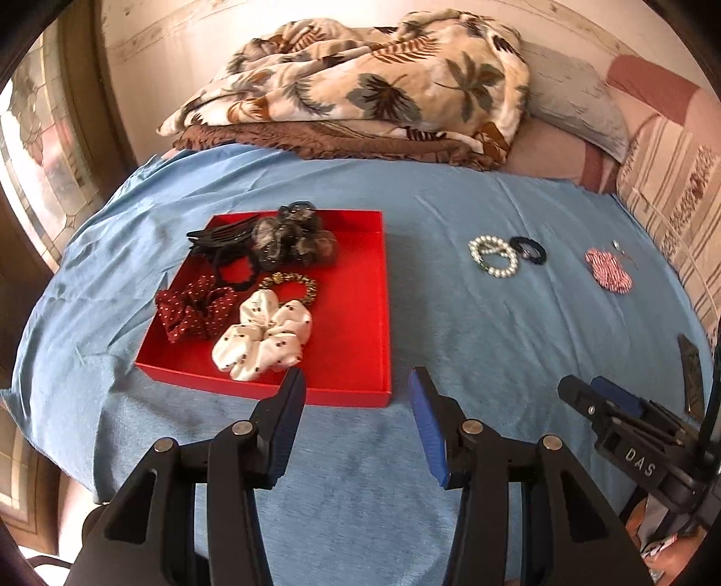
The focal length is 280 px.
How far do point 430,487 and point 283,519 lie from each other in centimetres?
11.5

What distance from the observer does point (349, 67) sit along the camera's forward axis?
41.9 centimetres

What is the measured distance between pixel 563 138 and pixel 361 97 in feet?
1.653

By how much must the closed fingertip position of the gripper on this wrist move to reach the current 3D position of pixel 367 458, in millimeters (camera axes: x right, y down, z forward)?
(7, 86, 61)

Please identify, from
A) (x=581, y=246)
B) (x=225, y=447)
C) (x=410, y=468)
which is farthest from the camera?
(x=581, y=246)

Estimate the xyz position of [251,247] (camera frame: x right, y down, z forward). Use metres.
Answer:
(-0.126, -0.065, 0.304)

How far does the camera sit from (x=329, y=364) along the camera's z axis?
24.1 cm

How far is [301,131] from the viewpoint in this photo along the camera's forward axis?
1.673ft

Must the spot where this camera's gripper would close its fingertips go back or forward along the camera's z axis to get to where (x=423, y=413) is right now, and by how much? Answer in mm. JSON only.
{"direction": "back", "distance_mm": 40}

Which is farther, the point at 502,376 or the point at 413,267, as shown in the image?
the point at 413,267

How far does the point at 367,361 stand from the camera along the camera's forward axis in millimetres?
245

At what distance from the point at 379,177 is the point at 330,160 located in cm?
12.8

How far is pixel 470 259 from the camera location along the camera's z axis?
337mm

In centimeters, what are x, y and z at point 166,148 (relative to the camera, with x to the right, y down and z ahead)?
(-79.4, -64.1, 80.6)

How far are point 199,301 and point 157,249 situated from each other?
0.201 meters

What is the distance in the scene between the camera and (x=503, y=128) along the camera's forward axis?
0.438 m

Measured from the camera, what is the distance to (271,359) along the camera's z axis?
198 millimetres

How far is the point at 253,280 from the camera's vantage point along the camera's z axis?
0.950 feet

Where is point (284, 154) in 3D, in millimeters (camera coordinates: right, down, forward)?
(-157, -316, 516)

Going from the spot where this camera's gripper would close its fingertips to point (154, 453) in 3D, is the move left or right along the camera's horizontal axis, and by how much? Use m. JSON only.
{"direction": "left", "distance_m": 0.060}

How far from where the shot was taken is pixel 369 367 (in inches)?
9.47

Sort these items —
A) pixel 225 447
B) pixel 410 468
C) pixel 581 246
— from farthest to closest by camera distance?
pixel 581 246 > pixel 410 468 > pixel 225 447

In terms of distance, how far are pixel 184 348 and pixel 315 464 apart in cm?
17.3

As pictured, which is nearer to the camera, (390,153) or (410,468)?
(410,468)

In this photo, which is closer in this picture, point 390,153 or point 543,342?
point 543,342

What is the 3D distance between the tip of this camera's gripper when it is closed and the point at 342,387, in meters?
0.105

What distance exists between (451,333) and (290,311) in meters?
0.158
